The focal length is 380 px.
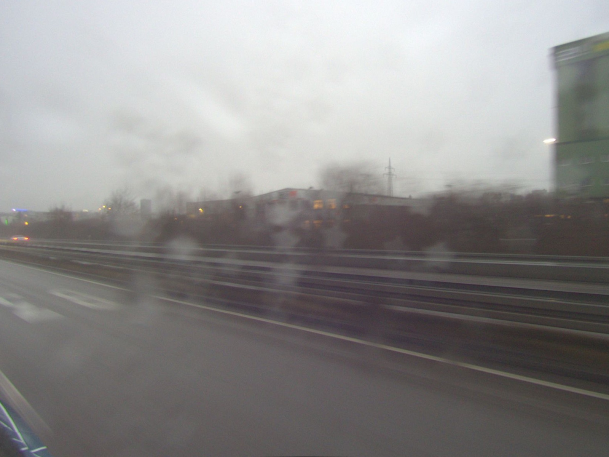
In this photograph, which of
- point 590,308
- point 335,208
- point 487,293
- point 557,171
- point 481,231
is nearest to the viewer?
point 590,308

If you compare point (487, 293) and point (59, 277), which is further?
point (59, 277)

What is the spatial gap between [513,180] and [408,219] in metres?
7.18

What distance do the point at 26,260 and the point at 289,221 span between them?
1776 centimetres

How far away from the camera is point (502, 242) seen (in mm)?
18129

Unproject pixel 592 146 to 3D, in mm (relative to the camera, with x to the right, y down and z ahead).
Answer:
(38139, -10577, 49839)

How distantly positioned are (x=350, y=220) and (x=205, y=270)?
19.7 meters

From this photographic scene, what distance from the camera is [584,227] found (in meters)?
16.4

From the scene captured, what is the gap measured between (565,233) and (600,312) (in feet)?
48.0

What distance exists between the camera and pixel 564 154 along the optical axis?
52.0 meters

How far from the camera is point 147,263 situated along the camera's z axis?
11873mm

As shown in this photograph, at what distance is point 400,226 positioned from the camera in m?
21.7

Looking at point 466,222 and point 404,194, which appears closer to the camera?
point 466,222

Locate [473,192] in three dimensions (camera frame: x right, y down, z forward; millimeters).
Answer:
(9662, -1978, 21613)

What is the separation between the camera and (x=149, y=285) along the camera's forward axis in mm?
11082

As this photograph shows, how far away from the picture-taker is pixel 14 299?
9.60 metres

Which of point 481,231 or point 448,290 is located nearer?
point 448,290

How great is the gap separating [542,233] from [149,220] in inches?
1880

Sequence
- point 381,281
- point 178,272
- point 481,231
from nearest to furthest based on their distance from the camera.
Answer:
point 381,281 → point 178,272 → point 481,231

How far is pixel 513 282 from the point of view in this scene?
5.29 meters

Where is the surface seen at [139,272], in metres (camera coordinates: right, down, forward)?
(-5.55, 1.43, 12.80)

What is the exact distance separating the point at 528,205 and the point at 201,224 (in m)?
29.2

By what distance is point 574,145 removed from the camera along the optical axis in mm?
51080
